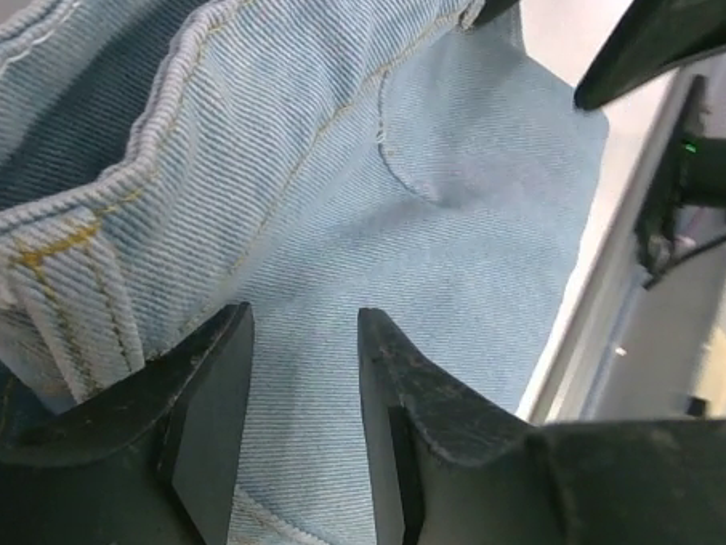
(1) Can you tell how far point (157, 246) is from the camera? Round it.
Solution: 0.11m
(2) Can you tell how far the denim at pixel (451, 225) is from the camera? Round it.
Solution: 0.22m
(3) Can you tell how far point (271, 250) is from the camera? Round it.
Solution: 0.17m
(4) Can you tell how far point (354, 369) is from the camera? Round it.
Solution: 0.18m
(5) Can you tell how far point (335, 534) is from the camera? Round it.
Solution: 0.18m
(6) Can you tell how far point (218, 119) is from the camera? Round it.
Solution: 0.12m
